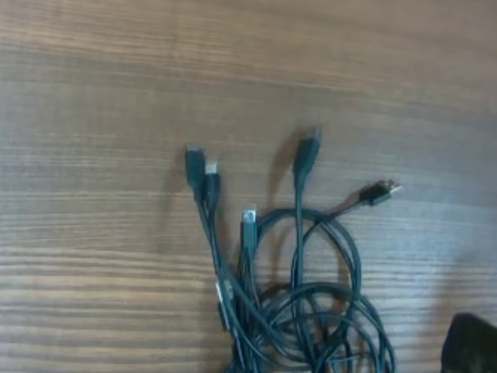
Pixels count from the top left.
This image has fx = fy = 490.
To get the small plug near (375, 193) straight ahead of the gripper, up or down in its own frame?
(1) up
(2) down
(2)
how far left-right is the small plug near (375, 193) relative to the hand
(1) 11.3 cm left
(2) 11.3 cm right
(2)
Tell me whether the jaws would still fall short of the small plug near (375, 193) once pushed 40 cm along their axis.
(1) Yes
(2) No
(2)
